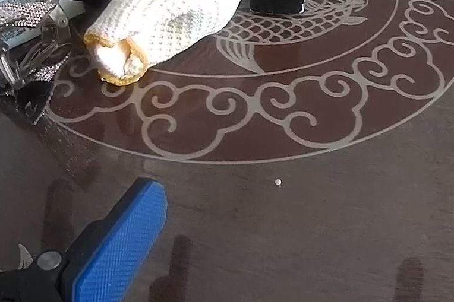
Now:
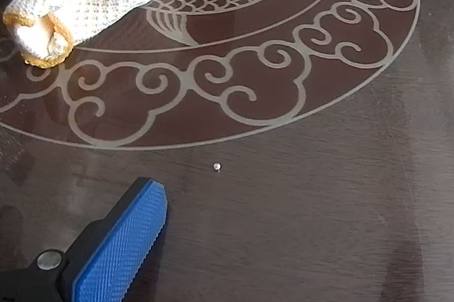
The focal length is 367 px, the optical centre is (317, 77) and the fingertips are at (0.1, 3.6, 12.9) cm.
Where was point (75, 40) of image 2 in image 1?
[150, 62]
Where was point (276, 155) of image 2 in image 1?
[332, 175]
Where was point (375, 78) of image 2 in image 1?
[427, 109]
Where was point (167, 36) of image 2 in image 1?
[235, 63]
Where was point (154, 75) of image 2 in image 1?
[223, 98]
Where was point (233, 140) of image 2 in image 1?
[294, 160]
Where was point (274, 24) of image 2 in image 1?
[335, 55]
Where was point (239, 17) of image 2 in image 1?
[302, 49]
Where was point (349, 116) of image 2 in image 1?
[401, 143]
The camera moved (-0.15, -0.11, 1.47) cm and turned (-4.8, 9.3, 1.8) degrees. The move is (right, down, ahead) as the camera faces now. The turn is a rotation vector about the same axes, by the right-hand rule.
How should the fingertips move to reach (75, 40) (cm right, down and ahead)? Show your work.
In image 1: (150, 62)
Lens distortion: too large to triangulate
Depth by eye ≈ 13.5 cm
Right of the camera ≈ -10.6 cm
Down from the camera ≈ -1.6 cm
From the fingertips = (right, down, depth) − fingertips = (-10.6, -1.6, 13.5) − (0.1, 3.6, 12.9) = (-10.7, -5.2, 0.6) cm
Is that point where the fingertips would close? no
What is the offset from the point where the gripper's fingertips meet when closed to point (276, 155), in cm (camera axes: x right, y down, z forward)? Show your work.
In image 1: (332, 175)
Lens distortion: small
Without the rotation = (332, 175) rotated by (4.8, -9.3, -1.8) degrees = (275, 144)
Shift in y = 144 − 155 = -11 px
Pixels from centre = 144 − 77 = 67 px
Depth = (focal length × move down − pixels from centre × move ahead) / shift = (367 × (-0.11) − 67 × 1.47) / (-11) = (-40.37 − 98.49) / (-11) = -138.86 / (-11) = 12.6 cm
Right of the camera = (x − centre x) × depth / focal length = (276 − 317) × 12.6 / 367 = -1.4 cm
Down from the camera = (y − centre y) × depth / focal length = (155 − 77) × 12.6 / 367 = 2.7 cm
From the fingertips = (right, down, depth) − fingertips = (-1.4, 2.7, 12.6) − (0.1, 3.6, 12.9) = (-1.5, -0.9, -0.3) cm
Is that point where the fingertips would close? yes
